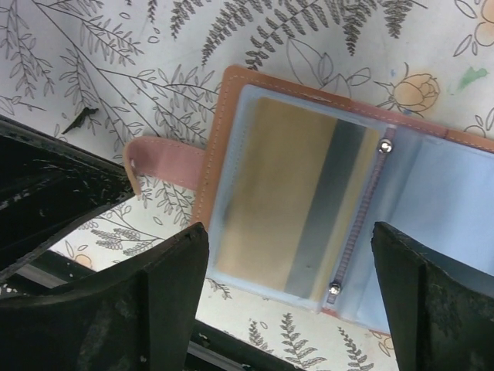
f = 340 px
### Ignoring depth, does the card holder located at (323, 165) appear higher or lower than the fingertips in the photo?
higher

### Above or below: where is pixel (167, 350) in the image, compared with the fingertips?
below

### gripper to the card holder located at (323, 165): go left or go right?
right

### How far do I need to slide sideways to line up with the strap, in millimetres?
left by 65

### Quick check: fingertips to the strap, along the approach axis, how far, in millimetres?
36

